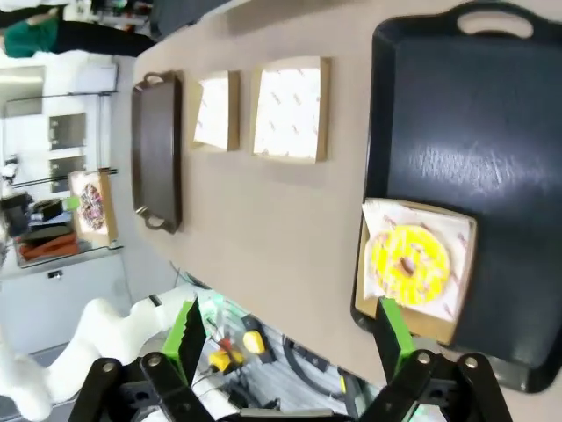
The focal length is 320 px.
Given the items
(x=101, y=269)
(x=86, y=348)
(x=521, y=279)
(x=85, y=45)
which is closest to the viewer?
(x=521, y=279)

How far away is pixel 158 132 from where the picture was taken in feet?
2.500

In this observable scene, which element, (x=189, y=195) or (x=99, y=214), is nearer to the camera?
(x=99, y=214)

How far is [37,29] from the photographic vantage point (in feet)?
4.981

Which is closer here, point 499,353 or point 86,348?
point 499,353

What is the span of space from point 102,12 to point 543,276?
3.195 meters

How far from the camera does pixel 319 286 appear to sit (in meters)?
0.483

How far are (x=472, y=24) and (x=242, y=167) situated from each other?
0.427 metres

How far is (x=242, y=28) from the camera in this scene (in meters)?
0.500

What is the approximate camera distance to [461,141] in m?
0.297

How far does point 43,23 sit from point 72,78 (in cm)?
169.7

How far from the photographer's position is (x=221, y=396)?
0.965 metres

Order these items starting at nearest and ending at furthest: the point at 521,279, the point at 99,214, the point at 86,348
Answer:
1. the point at 521,279
2. the point at 99,214
3. the point at 86,348

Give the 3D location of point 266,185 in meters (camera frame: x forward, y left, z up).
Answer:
(0.526, 0.025, 0.052)

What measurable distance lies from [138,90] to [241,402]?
105.1 centimetres

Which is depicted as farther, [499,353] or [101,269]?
[101,269]

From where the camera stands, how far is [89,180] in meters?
0.541

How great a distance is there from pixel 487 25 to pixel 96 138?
13.758 ft

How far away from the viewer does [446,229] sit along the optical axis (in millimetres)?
303

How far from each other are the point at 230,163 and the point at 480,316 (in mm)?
478

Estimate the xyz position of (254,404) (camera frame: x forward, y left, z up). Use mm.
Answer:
(926, 90, -618)

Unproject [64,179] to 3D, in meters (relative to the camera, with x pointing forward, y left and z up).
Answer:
(3.261, 2.661, 0.463)

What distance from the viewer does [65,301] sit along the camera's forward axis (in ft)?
11.104
